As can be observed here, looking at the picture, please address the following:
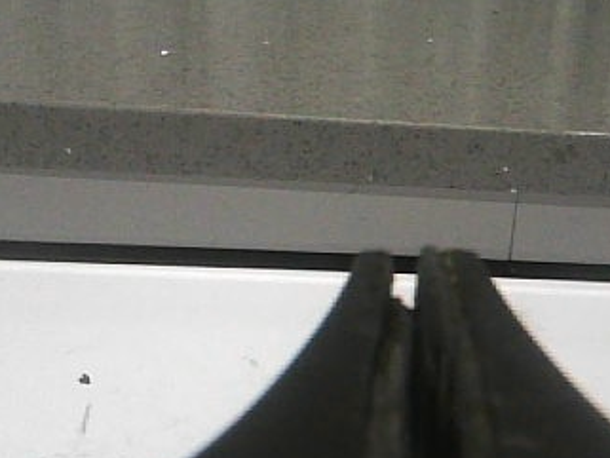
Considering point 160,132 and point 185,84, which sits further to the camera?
point 185,84

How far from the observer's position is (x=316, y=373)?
0.287 feet

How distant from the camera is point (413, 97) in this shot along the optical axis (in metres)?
0.562

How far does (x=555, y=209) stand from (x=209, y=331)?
0.690ft

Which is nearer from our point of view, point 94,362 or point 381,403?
point 381,403

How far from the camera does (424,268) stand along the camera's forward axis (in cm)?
11.3

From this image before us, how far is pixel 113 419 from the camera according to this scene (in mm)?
440

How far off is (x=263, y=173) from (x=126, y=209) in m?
0.084

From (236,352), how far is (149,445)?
7.7 cm

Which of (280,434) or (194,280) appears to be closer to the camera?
(280,434)

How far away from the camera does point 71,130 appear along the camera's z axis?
0.535 m

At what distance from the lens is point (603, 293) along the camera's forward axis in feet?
1.801

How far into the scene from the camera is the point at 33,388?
0.459 m

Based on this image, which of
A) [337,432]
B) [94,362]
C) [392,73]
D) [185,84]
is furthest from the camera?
[392,73]

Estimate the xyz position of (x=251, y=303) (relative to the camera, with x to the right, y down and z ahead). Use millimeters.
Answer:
(-28, 40, 530)

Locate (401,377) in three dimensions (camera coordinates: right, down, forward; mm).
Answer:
(10, 14, 93)

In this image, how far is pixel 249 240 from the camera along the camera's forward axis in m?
0.568

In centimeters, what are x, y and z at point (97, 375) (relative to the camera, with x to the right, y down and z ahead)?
(-9.6, 6.7, 46.9)

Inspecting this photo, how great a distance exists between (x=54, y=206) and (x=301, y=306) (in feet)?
0.513

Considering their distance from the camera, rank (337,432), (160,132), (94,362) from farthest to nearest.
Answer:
(160,132), (94,362), (337,432)

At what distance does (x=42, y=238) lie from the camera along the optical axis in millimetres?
575

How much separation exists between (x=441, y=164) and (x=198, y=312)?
156 millimetres

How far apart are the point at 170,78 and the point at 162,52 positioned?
5.9 cm
